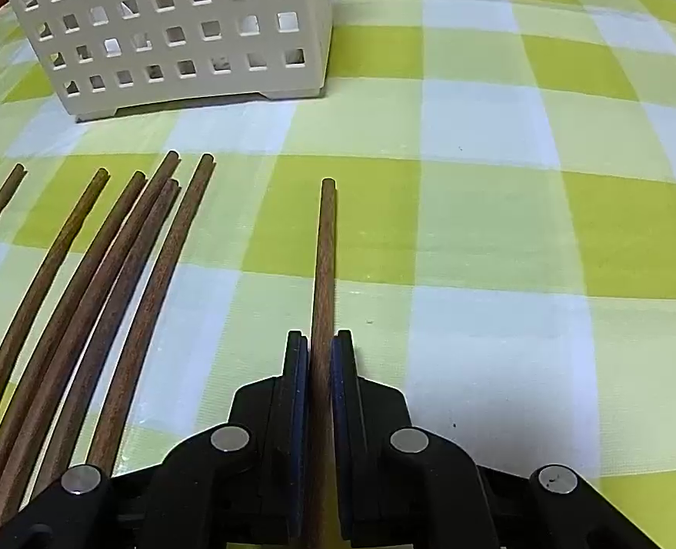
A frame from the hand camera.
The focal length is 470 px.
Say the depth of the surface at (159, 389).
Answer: 5.3 inches
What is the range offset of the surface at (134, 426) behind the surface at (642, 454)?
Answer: 0.8 inches
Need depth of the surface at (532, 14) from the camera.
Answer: 9.8 inches
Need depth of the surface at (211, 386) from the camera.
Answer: 5.3 inches
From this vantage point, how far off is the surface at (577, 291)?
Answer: 5.5 inches
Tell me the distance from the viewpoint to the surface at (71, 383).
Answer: 5.5 inches
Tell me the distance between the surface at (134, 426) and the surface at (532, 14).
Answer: 11.9 inches
